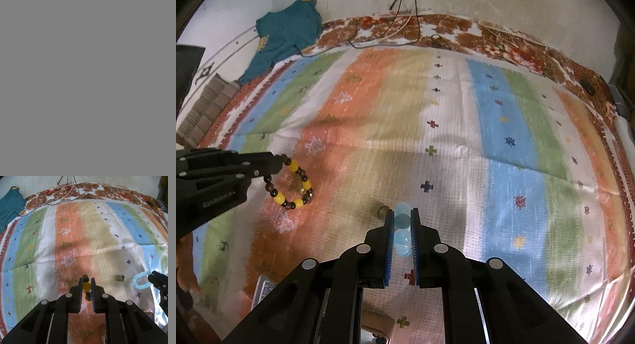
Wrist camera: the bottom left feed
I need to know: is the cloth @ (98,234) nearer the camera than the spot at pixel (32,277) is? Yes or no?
No.

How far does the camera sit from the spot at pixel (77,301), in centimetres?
The depth is 7.2 centimetres.

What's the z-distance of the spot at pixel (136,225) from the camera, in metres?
Depth: 0.329 metres.

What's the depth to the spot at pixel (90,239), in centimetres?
The spot at pixel (90,239) sits about 27.1 centimetres away.

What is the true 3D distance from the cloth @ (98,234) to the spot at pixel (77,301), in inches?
Approximately 10.2 inches.

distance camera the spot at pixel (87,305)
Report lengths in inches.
About 7.2 inches.

